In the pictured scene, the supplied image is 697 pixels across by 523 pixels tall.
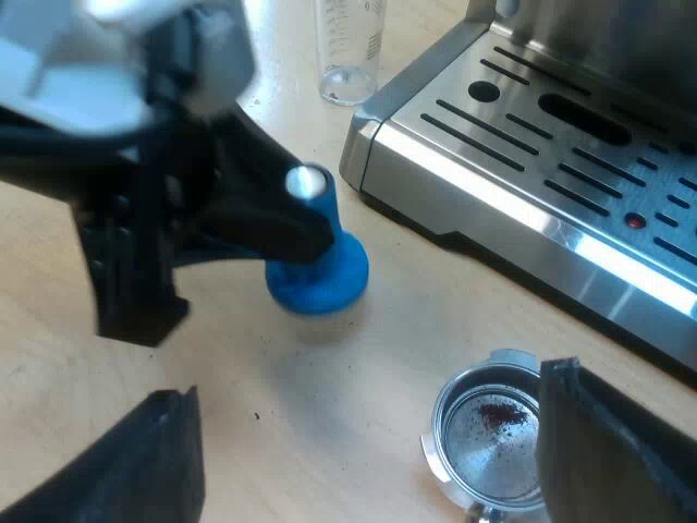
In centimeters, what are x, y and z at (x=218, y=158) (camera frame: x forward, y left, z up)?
(22.6, 4.7, 3.9)

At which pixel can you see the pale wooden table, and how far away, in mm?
(359,381), 344 mm

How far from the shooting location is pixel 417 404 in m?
0.34

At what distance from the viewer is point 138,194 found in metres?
0.20

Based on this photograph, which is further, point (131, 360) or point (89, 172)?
point (131, 360)

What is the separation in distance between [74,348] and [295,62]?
26.1 centimetres

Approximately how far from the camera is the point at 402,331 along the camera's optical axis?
362 mm

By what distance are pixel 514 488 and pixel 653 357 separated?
13.9cm

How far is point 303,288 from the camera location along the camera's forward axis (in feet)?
1.04

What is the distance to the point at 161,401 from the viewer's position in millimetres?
101

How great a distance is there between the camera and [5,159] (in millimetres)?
197

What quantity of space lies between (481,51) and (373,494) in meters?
0.27

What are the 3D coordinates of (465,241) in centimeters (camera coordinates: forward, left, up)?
(37.8, -6.1, 1.8)

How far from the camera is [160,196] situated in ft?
0.69

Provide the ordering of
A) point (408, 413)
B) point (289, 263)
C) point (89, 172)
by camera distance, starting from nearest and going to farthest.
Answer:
point (89, 172) < point (289, 263) < point (408, 413)

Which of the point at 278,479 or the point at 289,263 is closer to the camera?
the point at 289,263

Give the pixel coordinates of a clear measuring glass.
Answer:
[351,52]

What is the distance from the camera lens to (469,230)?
36.3cm

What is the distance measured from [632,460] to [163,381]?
0.29 m
